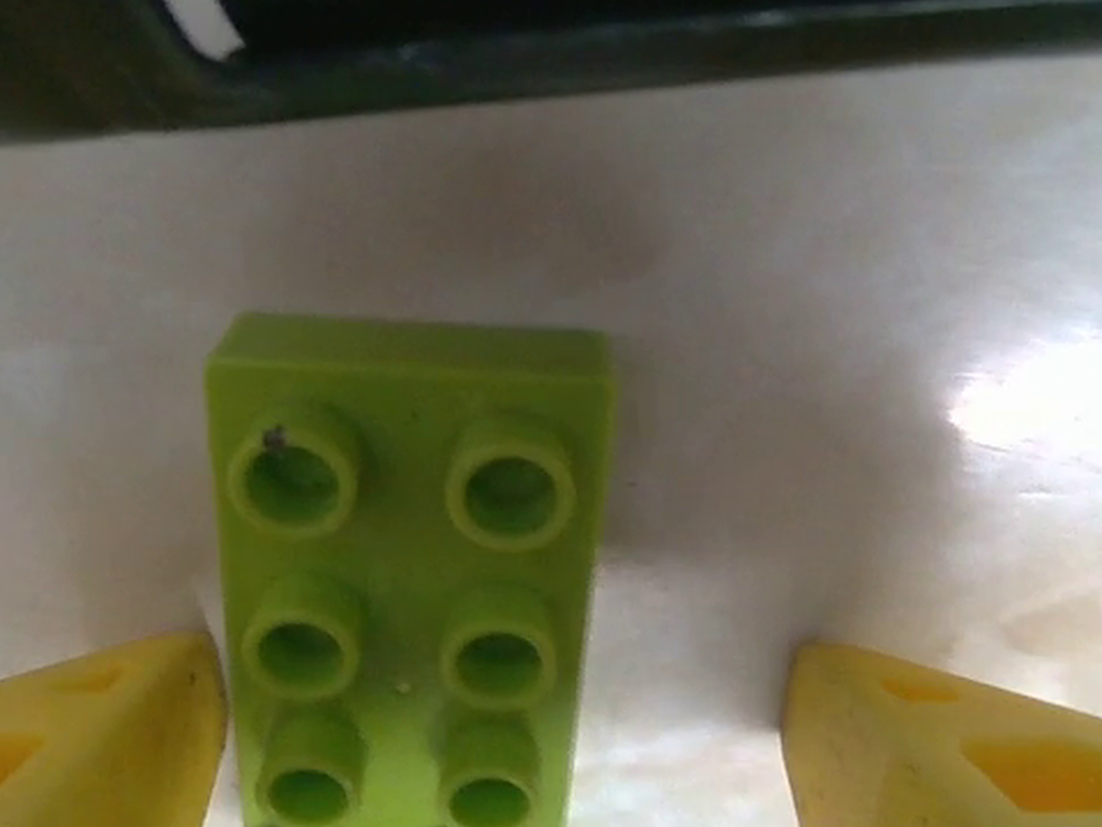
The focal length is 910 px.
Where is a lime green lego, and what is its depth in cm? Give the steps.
Pixel: (411, 473)
Endpoints: (227, 607), (586, 607)
Apparent span = 586 − 227 = 359 px
True span ≈ 3.0 cm
Distance = focal length × true span ÷ apparent span = 910 × 3.0 ÷ 359 = 7.6 cm
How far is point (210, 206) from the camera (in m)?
0.073
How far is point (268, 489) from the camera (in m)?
0.069
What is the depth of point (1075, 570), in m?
0.087
